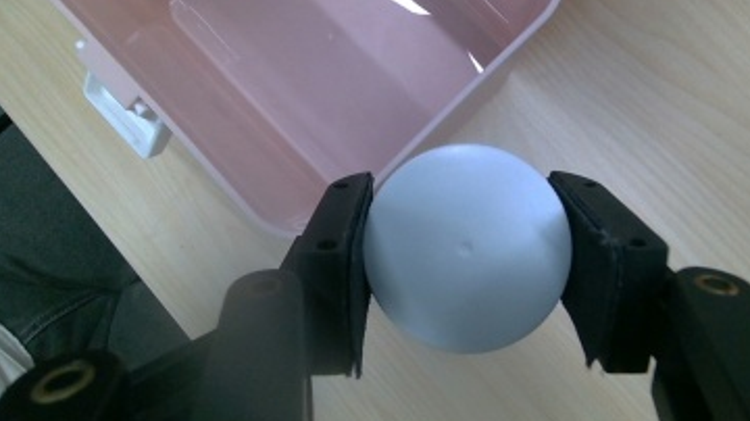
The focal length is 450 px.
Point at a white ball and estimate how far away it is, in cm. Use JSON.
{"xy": [467, 232], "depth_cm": 8.5}
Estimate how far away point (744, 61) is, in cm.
28.3
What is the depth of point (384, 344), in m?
0.300
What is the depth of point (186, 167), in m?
0.312
